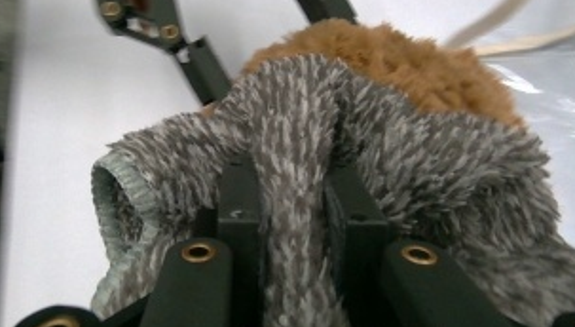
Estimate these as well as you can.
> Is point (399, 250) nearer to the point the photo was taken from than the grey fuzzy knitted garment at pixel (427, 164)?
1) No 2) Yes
2)
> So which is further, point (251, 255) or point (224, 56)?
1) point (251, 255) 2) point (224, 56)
2)
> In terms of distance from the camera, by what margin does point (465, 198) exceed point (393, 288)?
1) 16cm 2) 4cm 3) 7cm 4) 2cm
2)
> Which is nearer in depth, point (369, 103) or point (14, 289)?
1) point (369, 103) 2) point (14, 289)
1)
